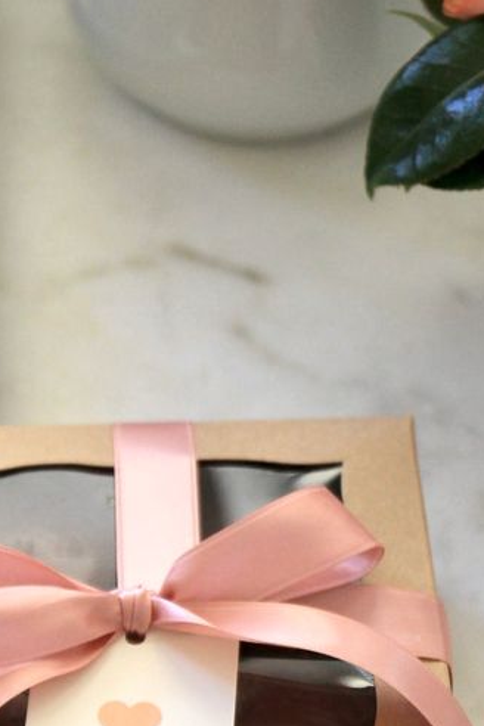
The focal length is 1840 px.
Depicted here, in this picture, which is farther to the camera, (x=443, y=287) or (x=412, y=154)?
(x=443, y=287)

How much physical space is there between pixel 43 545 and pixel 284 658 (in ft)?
0.35

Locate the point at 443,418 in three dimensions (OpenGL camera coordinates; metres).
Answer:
(0.10, -0.03, -0.90)

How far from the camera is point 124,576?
719 millimetres

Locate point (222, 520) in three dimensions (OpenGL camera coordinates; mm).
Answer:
(-8, -63, -744)

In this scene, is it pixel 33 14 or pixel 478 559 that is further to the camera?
pixel 33 14

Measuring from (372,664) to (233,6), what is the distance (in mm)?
362

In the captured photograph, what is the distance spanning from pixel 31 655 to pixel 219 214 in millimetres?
347

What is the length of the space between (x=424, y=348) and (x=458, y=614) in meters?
0.15

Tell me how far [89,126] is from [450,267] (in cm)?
21

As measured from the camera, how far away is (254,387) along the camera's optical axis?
903 millimetres

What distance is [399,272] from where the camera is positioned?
37.7 inches

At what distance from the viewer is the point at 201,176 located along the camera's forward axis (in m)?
0.98

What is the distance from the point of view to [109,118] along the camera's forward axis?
3.30ft

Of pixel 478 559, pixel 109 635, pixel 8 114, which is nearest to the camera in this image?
pixel 109 635

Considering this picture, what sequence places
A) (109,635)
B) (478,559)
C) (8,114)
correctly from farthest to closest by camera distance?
(8,114), (478,559), (109,635)

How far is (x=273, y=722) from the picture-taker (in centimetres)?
69

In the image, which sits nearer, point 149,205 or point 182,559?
point 182,559

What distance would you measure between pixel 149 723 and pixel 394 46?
0.42 m

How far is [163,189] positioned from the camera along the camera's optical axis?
98 centimetres

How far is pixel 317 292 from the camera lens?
94 cm

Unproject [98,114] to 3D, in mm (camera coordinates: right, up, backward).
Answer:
(-79, 136, -1007)

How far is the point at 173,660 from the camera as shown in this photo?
699 millimetres
